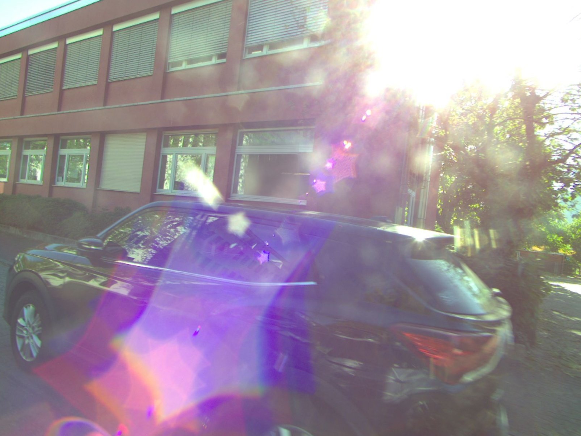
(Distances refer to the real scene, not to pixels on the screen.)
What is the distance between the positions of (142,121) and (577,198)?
41.3 ft

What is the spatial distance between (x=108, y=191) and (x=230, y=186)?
5349 mm

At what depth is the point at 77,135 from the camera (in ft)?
43.9

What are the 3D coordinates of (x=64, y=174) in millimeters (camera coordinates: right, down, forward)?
(-8987, -1671, 14009)

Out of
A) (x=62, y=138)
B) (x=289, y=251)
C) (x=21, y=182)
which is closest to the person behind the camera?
(x=289, y=251)

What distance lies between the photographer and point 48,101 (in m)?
14.7

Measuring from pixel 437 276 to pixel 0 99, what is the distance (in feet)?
71.5

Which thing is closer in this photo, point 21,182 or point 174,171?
point 174,171

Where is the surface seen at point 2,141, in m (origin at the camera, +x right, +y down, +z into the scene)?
(-13.57, -3.44, 16.58)

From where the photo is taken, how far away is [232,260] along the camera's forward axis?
8.82 ft

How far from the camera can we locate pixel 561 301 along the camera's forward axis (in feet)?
43.4

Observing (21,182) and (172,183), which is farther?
(21,182)

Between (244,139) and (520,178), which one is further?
(244,139)

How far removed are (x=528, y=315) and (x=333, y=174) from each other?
173 inches

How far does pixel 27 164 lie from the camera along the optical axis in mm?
15399

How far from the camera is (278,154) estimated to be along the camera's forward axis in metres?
9.20

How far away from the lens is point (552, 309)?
11.0m

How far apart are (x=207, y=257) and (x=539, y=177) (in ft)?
23.5

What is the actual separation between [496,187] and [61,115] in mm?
14627

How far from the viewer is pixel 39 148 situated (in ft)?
54.2

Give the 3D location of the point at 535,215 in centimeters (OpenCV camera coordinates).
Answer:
(499, -5, 749)

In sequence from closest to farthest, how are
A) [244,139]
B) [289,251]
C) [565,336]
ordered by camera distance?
1. [289,251]
2. [565,336]
3. [244,139]

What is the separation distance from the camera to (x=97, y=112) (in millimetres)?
12441
